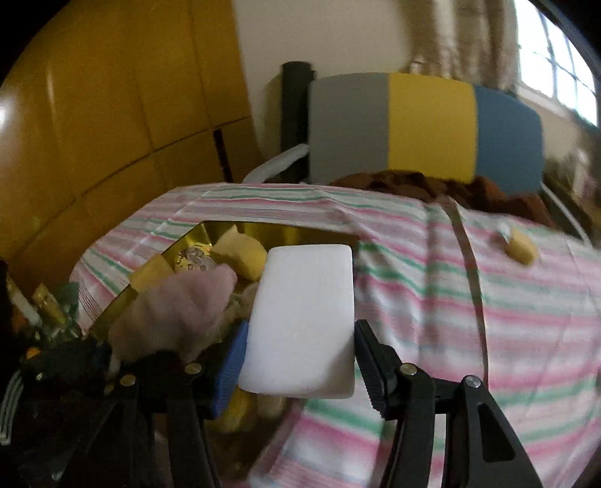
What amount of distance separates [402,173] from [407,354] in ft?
1.92

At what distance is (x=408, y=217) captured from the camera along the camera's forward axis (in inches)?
15.10

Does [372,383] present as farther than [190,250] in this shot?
No

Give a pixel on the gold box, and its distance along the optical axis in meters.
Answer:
[286,231], 0.317 meters

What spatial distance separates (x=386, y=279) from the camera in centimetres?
27.3

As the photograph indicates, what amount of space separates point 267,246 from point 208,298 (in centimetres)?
21.5

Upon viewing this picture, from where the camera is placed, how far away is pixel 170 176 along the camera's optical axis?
2.915 ft

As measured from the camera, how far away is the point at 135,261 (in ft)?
1.33

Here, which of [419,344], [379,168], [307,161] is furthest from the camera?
[307,161]

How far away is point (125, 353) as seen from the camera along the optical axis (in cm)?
10.4

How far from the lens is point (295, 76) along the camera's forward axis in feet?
2.94

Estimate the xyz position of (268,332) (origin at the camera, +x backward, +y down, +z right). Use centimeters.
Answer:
(-11.1, 3.5, -1.5)

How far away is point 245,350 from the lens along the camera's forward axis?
0.341ft

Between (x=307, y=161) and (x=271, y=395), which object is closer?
(x=271, y=395)

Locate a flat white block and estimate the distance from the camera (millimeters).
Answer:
(302,319), 115 millimeters

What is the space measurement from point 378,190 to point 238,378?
2.119 feet

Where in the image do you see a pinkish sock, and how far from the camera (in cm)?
(180, 304), 12.5 cm

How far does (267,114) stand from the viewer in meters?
1.24

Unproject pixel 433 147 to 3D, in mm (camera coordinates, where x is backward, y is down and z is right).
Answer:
(-726, -461, 537)

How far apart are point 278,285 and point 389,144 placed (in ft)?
3.04
